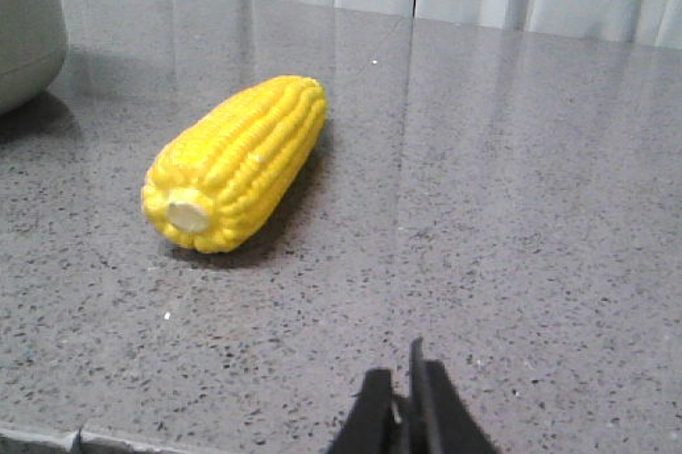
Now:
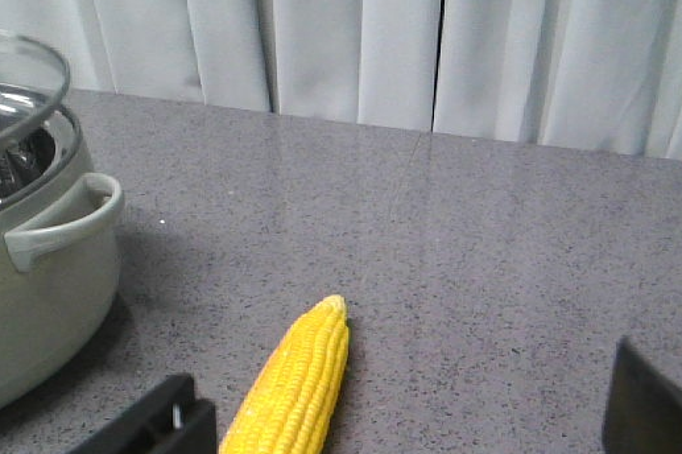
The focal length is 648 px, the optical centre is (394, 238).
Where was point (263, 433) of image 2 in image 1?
[224, 126]
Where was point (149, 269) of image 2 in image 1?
[101, 76]
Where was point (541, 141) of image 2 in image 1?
[527, 28]
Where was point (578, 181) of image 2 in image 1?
[567, 53]
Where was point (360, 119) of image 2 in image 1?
[338, 4]
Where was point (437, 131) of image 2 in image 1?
[418, 16]
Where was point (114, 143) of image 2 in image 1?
[70, 0]
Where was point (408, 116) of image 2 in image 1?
[388, 0]
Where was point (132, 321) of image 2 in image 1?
[78, 105]
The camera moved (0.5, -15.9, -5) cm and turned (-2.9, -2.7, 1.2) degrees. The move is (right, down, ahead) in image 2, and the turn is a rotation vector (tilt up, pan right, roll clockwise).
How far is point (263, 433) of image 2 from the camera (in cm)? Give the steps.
In image 1: (224, 126)
Lens distortion: small
Without the rotation = (224, 126) rotated by (2.9, 2.7, -1.2) degrees = (252, 97)
Parallax in y = 97 − 433 = -336 px
Pixels from centre = 97 − 238 = -141 px
Depth = (focal length × move down − pixels from centre × move ahead) ÷ parallax = (648 × (-15.9) − (-141) × (-5)) ÷ (-336) = (-10303.2 − 705) ÷ (-336) = -11008.2 ÷ (-336) = 32.8 cm
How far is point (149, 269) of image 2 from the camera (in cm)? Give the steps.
In image 1: (101, 76)
Lens distortion: small
Without the rotation = (101, 76) rotated by (2.9, 2.7, -1.2) degrees = (130, 50)
Parallax in y = 50 − 269 = -219 px
Pixels from centre = 50 − 238 = -188 px
Depth = (focal length × move down − pixels from centre × move ahead) ÷ parallax = (648 × (-15.9) − (-188) × (-5)) ÷ (-219) = (-10303.2 − 940) ÷ (-219) = -11243.2 ÷ (-219) = 51.3 cm
